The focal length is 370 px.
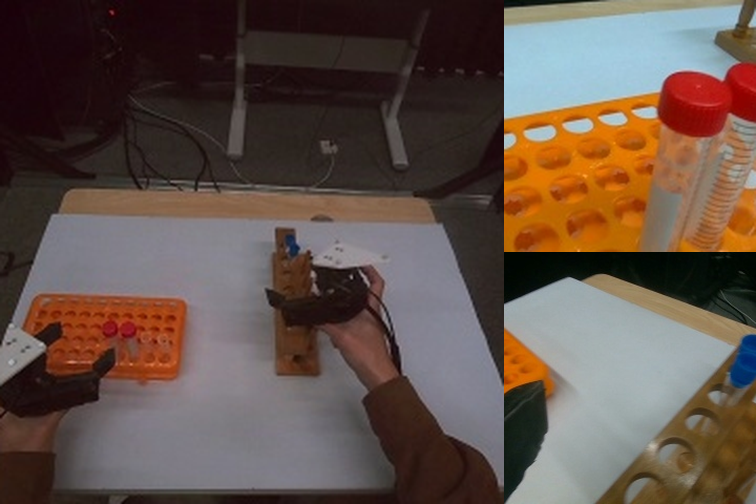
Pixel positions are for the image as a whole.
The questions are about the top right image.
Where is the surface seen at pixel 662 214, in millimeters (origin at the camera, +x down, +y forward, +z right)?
(31, 131, 11)

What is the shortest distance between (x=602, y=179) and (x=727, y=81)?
0.09 metres

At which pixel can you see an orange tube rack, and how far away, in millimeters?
(527, 216), 158 millimeters

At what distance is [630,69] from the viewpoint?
0.37m

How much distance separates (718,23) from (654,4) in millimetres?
123

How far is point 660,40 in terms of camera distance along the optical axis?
43.1cm

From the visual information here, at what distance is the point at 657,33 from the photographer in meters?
0.44

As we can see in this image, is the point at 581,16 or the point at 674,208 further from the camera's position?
the point at 581,16

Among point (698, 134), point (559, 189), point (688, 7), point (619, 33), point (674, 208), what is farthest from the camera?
point (688, 7)

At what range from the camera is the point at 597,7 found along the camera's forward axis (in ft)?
1.76

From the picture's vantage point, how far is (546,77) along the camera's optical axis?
0.34 m

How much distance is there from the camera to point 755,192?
16.1 centimetres

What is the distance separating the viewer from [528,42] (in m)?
0.38

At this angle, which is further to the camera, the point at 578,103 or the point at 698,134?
the point at 578,103

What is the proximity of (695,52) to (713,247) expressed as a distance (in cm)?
29.2

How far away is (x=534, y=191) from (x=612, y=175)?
41 millimetres

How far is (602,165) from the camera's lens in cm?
18.9

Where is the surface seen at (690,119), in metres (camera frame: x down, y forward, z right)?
(-0.002, 0.105, 0.016)
